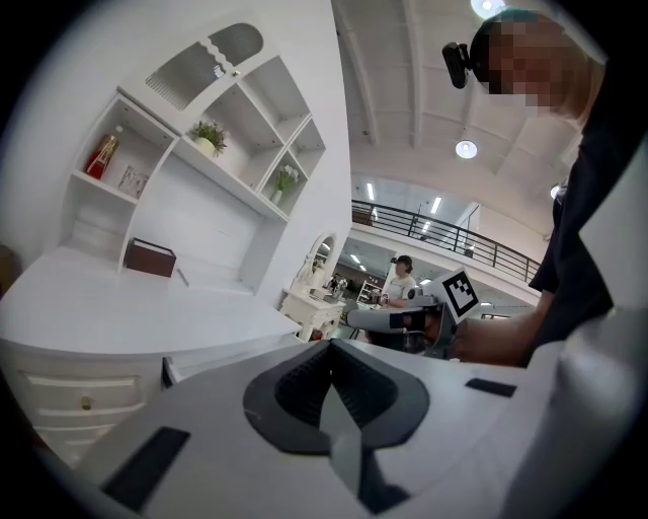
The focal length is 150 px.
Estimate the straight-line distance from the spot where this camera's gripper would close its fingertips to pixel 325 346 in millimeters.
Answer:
18

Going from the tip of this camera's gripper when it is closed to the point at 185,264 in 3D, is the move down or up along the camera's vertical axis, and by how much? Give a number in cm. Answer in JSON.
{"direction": "up", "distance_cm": 3.4}

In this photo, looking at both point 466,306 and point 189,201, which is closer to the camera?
point 466,306

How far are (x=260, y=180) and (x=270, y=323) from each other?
683mm

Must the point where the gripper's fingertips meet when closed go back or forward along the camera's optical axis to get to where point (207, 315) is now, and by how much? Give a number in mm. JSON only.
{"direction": "forward", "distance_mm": 323}

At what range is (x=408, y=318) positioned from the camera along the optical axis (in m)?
0.180

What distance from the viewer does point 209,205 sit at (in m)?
0.683

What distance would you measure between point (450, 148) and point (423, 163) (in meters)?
1.122

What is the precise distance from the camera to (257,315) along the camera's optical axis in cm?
64.7

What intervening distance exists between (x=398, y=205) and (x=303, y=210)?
208.58 inches

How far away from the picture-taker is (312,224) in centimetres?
164.6

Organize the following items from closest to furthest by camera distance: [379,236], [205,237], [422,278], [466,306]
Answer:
[466,306] → [205,237] → [379,236] → [422,278]

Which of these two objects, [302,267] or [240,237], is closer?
[240,237]

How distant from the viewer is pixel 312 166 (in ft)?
3.237

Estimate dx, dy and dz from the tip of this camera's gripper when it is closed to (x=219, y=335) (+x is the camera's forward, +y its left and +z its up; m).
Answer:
(0.268, 0.331, -0.171)

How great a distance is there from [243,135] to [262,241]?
0.671 meters

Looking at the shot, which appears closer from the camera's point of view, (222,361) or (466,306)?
(466,306)

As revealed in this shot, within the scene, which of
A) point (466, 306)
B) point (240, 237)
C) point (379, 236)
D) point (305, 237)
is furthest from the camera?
point (379, 236)

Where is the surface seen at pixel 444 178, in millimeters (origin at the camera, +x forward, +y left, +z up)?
(4081, -4034, 2788)

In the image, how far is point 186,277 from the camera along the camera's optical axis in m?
0.584

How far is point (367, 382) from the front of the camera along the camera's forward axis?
0.219 ft

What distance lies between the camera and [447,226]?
4.161 metres

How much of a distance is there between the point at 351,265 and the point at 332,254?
4.100 meters

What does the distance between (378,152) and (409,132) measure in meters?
1.352

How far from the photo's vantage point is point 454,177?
3.923m

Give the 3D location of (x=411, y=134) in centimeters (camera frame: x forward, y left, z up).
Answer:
(392.9, -289.2, 430.8)

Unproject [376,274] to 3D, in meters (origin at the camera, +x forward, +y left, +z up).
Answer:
(5.855, -1.951, -0.541)
